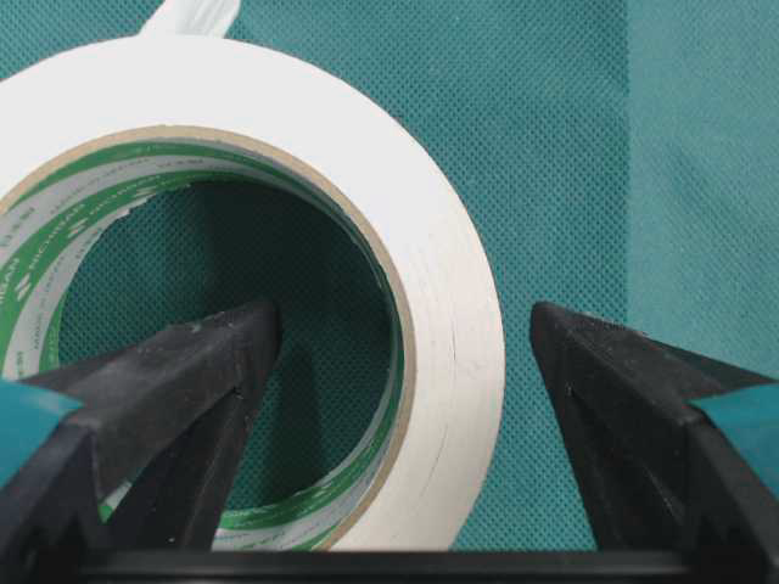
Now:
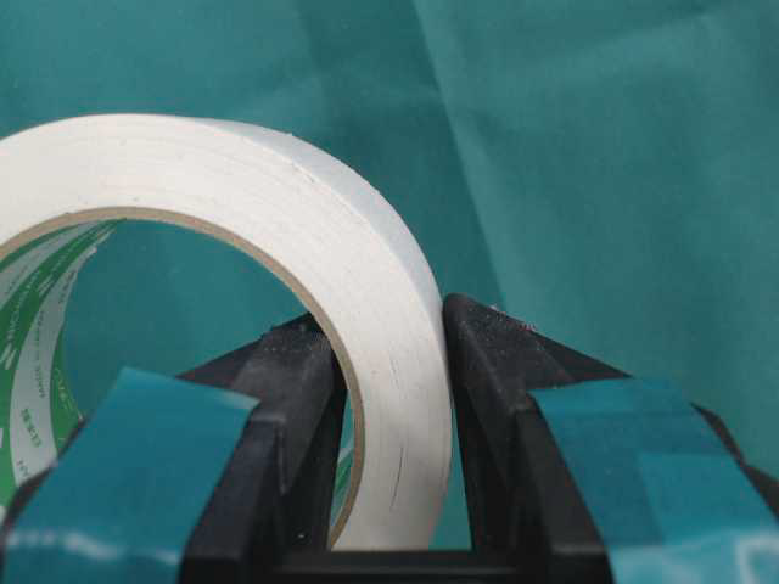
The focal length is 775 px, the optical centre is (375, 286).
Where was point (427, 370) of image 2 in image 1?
moved
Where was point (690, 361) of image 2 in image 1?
out of view
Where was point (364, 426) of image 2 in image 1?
moved
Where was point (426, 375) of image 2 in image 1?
moved
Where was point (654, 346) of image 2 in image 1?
out of view
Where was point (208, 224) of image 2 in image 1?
moved
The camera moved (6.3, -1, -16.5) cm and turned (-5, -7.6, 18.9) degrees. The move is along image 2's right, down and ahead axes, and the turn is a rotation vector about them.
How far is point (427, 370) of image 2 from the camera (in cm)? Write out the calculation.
Match in image 1: it moved, so can't triangulate
Depth ≈ 12.7 cm
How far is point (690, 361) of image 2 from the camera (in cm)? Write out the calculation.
Match in image 1: out of view, so can't triangulate
Depth ≈ 28.3 cm
